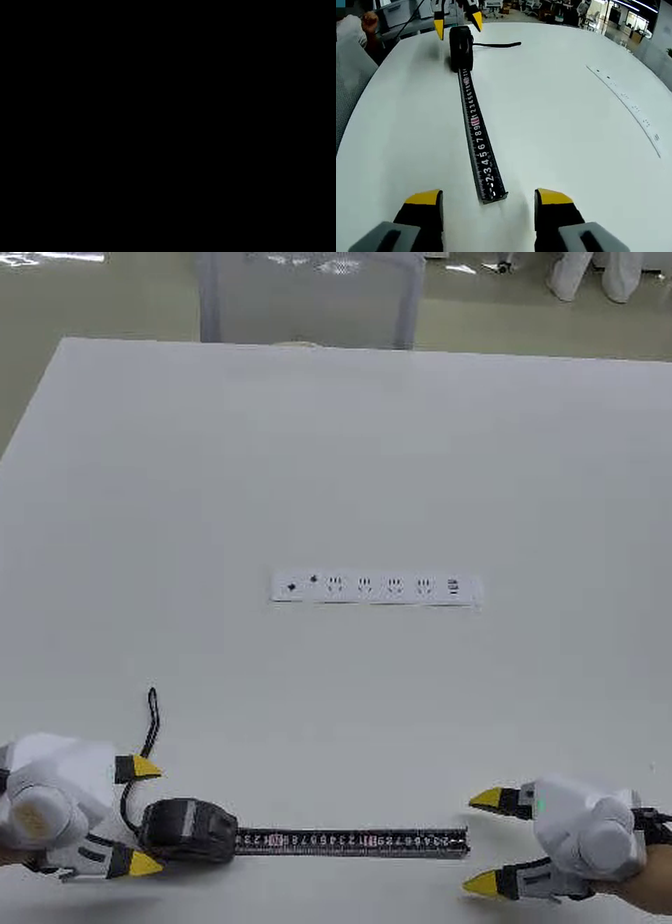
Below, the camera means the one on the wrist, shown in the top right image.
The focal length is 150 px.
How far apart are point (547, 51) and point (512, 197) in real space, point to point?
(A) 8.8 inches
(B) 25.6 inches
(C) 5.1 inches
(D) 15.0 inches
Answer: (D)
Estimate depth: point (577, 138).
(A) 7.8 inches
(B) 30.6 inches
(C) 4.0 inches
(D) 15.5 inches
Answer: (A)
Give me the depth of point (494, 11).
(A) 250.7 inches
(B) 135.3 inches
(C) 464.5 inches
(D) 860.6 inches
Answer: (B)
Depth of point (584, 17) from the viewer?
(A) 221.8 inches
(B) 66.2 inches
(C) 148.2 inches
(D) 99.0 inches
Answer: (C)
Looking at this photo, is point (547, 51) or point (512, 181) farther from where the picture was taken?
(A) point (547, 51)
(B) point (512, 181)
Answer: (A)
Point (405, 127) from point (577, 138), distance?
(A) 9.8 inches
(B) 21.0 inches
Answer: (A)
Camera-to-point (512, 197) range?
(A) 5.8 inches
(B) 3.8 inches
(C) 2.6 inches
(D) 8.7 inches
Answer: (A)
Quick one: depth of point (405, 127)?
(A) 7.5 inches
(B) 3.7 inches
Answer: (A)
